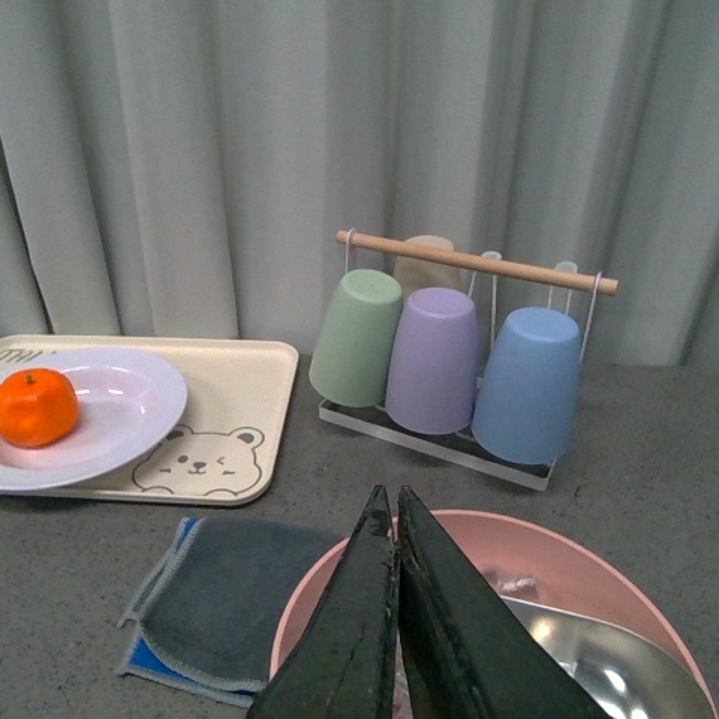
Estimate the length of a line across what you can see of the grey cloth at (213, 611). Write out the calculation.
Real size ≈ 13.1 cm
Edge pixels: (176, 686), (261, 519)
Size in pixels = √((261 − 176)² + (686 − 519)²) = 187 px
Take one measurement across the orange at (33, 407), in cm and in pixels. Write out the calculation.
Real size ≈ 7.3 cm
Edge pixels: (16, 372), (51, 442)
Size in pixels = √((51 − 16)² + (442 − 372)²) = 78 px
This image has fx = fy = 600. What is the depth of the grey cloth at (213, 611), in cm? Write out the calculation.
Depth = focal length × real size / size in pixels = 600 × 13.1 / 187 = 42.0 cm
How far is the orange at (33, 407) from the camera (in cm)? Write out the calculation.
Depth = focal length × real size / size in pixels = 600 × 7.3 / 78 = 56.2 cm
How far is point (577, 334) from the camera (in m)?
0.43
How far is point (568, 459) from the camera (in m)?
0.56
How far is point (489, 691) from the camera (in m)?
0.06
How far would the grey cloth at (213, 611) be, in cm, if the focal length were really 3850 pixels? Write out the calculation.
Depth = focal length × real size / size in pixels = 3850 × 13.1 / 187 = 269.7 cm
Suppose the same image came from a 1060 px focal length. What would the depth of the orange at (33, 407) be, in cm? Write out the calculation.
Depth = focal length × real size / size in pixels = 1060 × 7.3 / 78 = 99.2 cm
